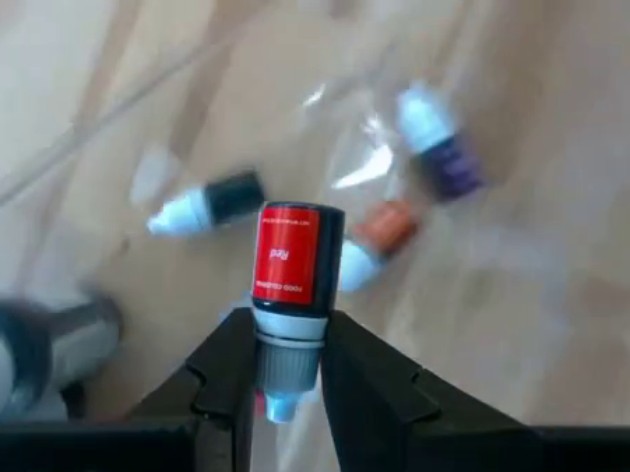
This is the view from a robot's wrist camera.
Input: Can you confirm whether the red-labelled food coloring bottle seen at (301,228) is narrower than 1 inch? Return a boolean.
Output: True
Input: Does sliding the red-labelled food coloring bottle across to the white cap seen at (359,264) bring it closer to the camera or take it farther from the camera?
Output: Farther
